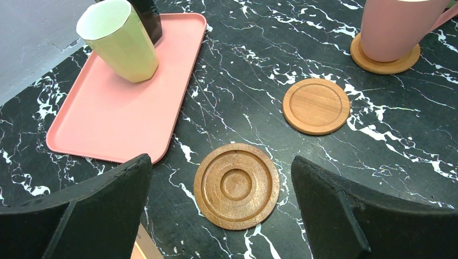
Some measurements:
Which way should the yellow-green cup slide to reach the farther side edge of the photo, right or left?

Right.

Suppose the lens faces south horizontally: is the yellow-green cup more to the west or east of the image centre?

East.

